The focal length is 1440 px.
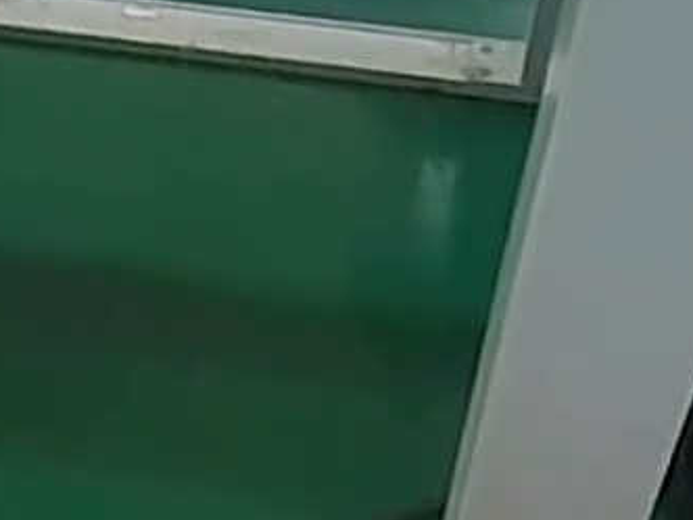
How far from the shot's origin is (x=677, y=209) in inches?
11.04

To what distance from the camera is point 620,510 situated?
1.100 feet

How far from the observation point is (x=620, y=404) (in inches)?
12.38

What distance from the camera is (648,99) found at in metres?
0.269

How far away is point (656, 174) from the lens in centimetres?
27.8

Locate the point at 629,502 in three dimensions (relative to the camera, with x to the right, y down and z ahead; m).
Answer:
(0.062, 0.054, 0.333)

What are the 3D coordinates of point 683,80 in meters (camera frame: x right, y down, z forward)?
(0.059, -0.032, 0.265)

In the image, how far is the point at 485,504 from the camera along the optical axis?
34.1cm

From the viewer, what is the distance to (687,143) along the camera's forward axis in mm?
272

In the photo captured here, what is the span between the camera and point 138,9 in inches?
32.28

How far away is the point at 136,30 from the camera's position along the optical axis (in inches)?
31.60
